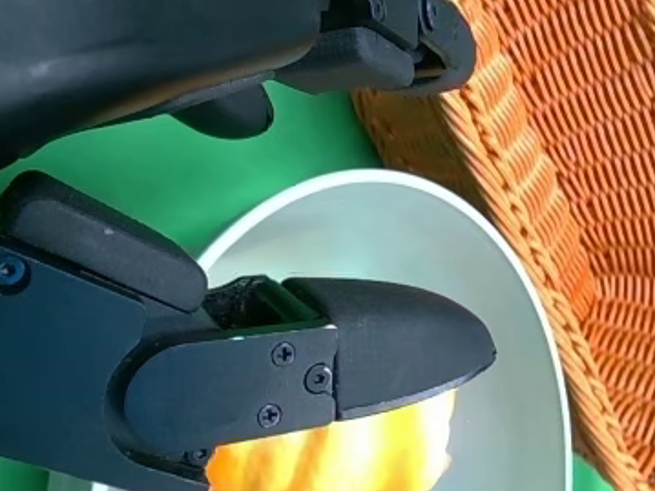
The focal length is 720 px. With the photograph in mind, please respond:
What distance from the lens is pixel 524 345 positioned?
284 millimetres

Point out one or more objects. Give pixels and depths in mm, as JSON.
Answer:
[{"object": "bread", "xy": [336, 475], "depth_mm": 195}]

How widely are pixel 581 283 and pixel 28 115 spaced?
42.9 centimetres

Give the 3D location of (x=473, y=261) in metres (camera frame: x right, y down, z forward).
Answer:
(0.054, 0.006, 0.264)

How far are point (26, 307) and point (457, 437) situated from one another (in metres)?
0.250

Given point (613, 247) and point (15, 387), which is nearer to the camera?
point (15, 387)

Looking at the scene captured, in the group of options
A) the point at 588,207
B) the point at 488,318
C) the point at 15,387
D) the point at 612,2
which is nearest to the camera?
the point at 15,387

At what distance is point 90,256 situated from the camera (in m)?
0.106

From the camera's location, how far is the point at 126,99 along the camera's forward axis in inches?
3.24

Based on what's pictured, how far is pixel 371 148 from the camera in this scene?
35.4 cm

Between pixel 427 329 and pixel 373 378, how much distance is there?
16 millimetres

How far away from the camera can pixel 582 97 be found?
419 mm

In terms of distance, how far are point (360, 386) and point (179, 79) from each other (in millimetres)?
68

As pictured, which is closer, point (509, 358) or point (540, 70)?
point (509, 358)

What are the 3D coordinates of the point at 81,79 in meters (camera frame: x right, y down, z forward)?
(-0.026, -0.018, 0.076)

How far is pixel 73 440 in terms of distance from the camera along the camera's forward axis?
0.358 feet

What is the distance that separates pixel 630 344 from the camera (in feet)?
1.437

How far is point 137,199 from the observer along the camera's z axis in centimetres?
26.9
